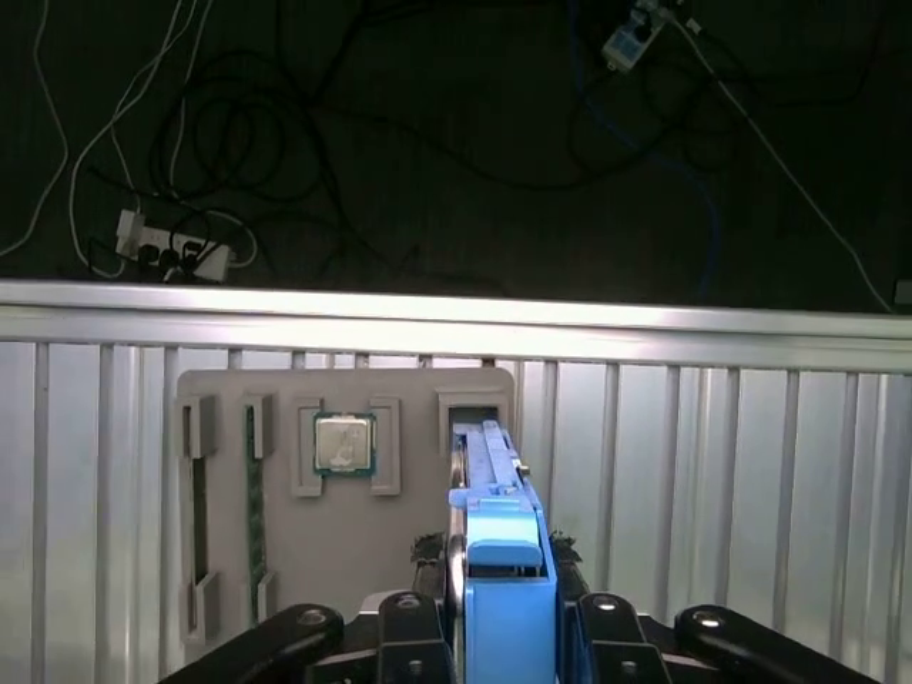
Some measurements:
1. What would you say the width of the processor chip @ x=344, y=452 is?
3.3 centimeters.
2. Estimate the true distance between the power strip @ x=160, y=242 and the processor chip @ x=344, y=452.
98.4 centimeters.
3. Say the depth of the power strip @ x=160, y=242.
111.8 centimeters.
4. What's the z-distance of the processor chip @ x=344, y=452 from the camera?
33.1 centimeters.
